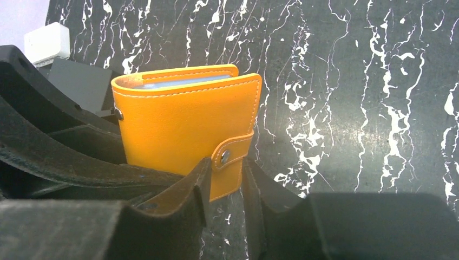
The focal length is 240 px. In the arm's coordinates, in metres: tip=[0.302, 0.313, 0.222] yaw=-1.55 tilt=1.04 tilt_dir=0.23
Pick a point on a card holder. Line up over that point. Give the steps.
Card holder: pixel (187, 108)
Where the gripper would land: (229, 162)
Error right in the picture ≈ -0.006 m
Error up in the picture ≈ 0.027 m
Picture right, in the arm's axes = (cos(yaw), sin(yaw)) = (cos(-1.55), sin(-1.55)) = (0.021, -1.000)
Picture up, in the arm's axes = (-sin(yaw), cos(yaw)) = (1.000, 0.021)
Move = error right × picture right + error up × picture up = -0.006 × (0.021, -1.000) + 0.027 × (1.000, 0.021) = (0.027, 0.007) m
Goal = tip + move = (0.302, 0.313) + (0.027, 0.007) = (0.329, 0.320) m
Distance to move = √(0.027² + 0.007²) = 0.028 m
Lined up before moving (within 0.02 m)? 0.028 ≥ 0.02, so no
